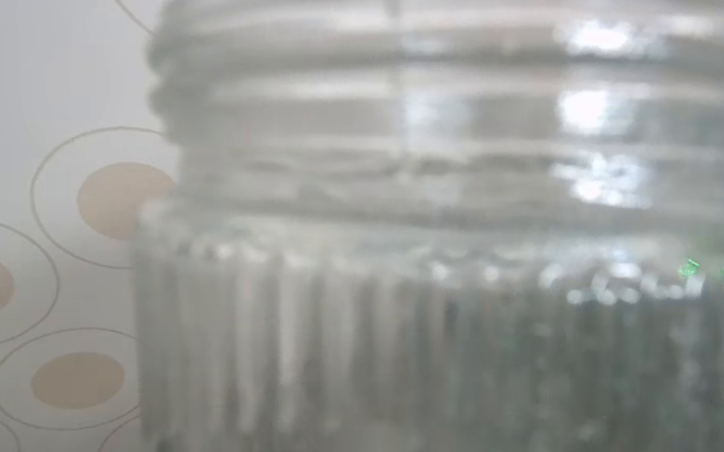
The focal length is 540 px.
closer to viewer the point at (x=136, y=30) vs the point at (x=82, y=372) = point at (x=136, y=30)
closer to viewer the point at (x=131, y=108) vs the point at (x=136, y=427) = point at (x=131, y=108)
closer to viewer the point at (x=4, y=412) vs the point at (x=34, y=24) = point at (x=34, y=24)
